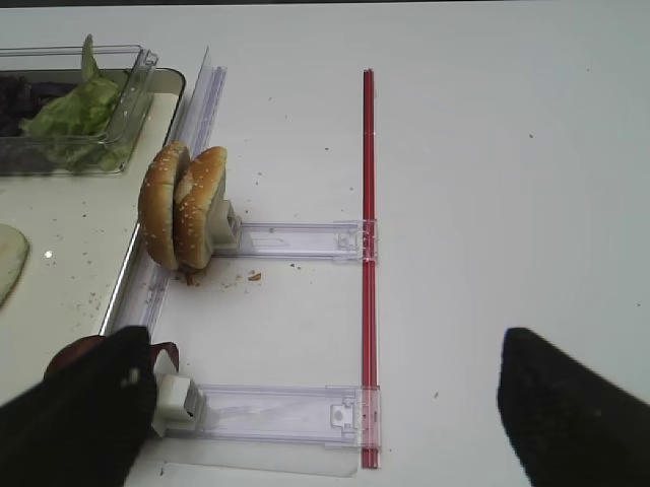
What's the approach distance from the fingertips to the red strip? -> 137 millimeters
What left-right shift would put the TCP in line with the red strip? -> Right: 27 millimeters
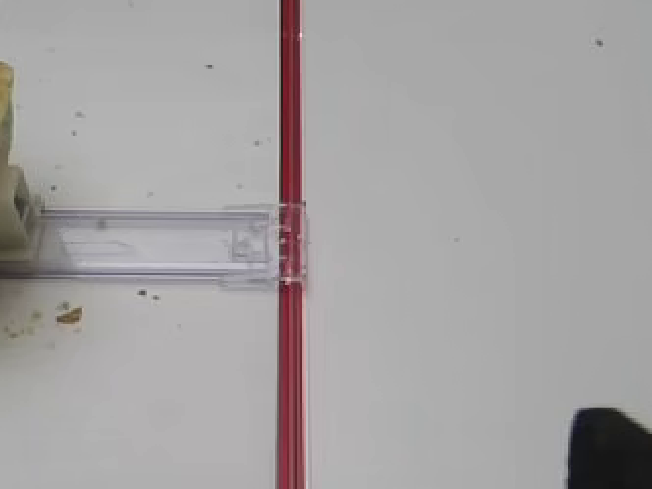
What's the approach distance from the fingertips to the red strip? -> 188 millimeters
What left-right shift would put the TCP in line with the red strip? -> Right: 17 millimeters
